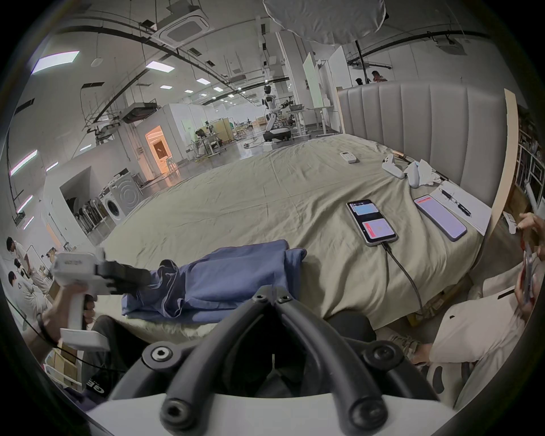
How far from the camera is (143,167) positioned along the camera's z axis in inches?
233.77

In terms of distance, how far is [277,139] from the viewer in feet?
12.415

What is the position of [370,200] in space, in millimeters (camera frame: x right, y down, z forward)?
(257, -46, 375)

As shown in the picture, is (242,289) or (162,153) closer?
(242,289)

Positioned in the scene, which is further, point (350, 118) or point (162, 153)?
point (162, 153)

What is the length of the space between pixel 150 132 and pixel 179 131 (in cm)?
172.6

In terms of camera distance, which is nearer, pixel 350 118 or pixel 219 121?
pixel 350 118

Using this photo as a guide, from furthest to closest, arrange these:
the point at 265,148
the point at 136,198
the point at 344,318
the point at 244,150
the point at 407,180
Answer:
1. the point at 244,150
2. the point at 265,148
3. the point at 136,198
4. the point at 407,180
5. the point at 344,318

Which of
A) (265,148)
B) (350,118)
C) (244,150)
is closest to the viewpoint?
(350,118)

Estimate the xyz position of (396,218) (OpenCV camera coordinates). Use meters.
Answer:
(0.286, 0.001, 0.300)

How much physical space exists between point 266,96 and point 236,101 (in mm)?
4101

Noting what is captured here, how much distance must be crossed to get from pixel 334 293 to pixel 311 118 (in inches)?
235.32

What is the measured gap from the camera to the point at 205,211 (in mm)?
575

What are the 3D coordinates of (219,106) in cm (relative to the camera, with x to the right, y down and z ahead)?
(-248.5, -523.8, 611.9)

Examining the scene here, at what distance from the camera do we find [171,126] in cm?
560.8

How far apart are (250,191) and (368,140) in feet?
2.424

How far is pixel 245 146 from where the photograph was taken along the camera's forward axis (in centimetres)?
480.3

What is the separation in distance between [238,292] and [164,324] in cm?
19.7

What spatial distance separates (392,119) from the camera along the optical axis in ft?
1.691

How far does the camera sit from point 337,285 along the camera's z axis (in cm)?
23.1

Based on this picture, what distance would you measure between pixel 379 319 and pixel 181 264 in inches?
17.82

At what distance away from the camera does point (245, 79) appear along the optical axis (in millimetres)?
5674

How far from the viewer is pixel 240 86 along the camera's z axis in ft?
19.117
